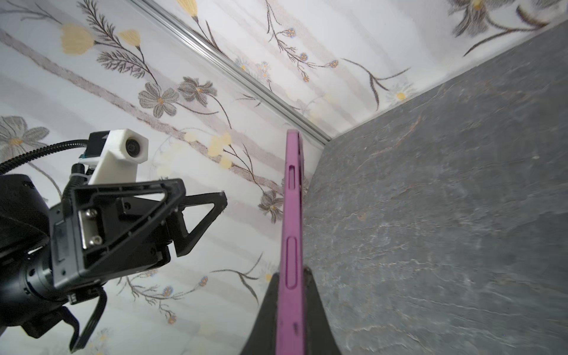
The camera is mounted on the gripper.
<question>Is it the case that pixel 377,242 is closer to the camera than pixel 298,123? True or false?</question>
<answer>True.</answer>
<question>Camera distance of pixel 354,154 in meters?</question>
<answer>0.549 meters.</answer>
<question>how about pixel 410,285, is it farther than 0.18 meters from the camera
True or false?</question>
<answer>True.</answer>
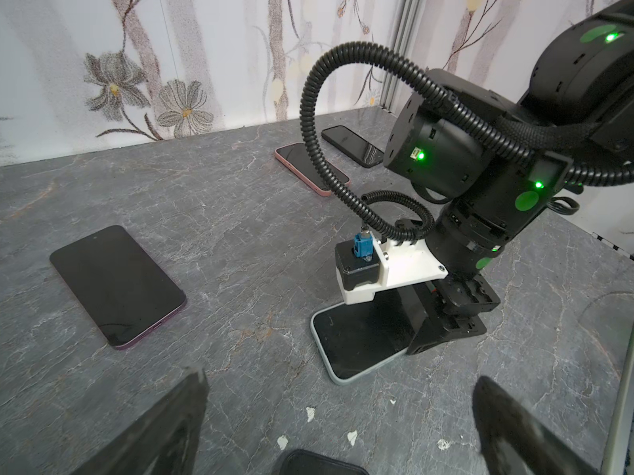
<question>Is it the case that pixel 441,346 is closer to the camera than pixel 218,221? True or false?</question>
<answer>True.</answer>
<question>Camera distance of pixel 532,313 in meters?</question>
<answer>0.338 meters.</answer>
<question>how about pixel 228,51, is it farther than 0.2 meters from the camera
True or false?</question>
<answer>True.</answer>
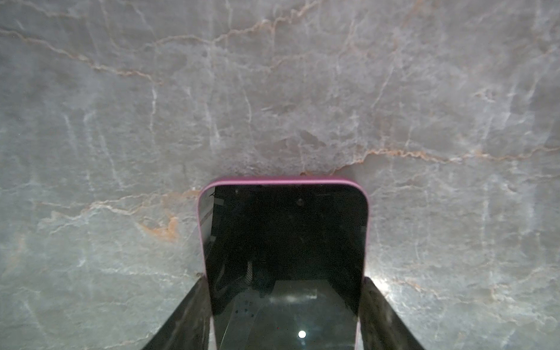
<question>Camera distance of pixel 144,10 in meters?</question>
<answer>0.076 meters.</answer>
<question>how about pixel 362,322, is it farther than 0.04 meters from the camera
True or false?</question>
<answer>True.</answer>
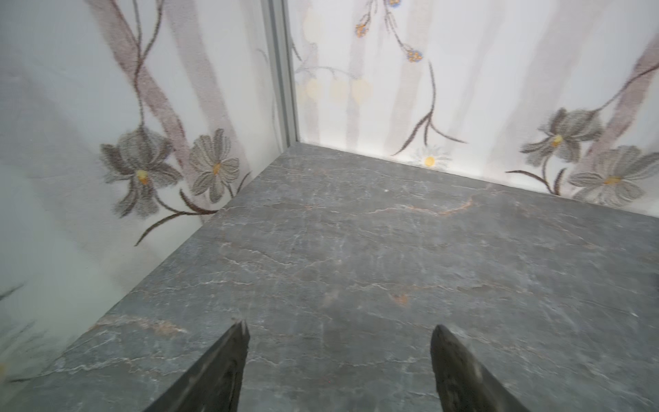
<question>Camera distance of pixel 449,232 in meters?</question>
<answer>0.324 meters.</answer>
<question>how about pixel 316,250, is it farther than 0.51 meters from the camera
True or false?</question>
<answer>False.</answer>
